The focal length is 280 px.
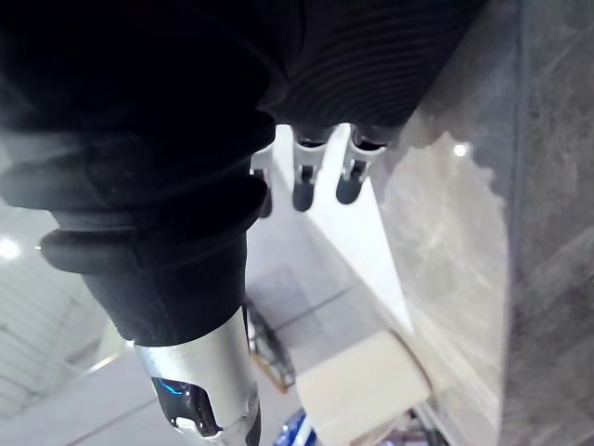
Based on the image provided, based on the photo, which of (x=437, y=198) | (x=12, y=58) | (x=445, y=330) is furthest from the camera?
(x=445, y=330)

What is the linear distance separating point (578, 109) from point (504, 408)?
205mm

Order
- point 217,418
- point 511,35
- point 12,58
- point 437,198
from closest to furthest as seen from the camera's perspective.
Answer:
1. point 12,58
2. point 511,35
3. point 217,418
4. point 437,198

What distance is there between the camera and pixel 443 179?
11.7 cm

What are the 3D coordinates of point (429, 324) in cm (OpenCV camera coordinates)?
(11.3, 7.4, 22.7)

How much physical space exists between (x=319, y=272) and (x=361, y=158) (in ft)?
2.040

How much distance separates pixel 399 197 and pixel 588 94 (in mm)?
89

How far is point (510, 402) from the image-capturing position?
191 mm

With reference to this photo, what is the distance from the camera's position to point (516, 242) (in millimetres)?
101

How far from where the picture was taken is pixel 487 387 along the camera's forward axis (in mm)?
189

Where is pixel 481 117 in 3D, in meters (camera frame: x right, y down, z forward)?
(0.058, -0.035, 0.085)

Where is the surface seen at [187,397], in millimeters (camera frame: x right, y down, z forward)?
(-30, 49, 85)

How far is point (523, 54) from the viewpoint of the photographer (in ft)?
0.212

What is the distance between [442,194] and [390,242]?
0.089 m

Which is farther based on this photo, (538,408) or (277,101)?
(538,408)

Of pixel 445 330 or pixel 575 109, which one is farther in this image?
pixel 445 330

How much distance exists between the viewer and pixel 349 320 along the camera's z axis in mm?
862

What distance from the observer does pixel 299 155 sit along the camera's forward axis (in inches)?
5.26

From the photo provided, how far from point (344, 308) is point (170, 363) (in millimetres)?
799

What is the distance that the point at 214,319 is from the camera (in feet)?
0.246

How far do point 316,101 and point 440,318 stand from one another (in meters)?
0.182

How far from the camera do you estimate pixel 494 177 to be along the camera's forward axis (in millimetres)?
93
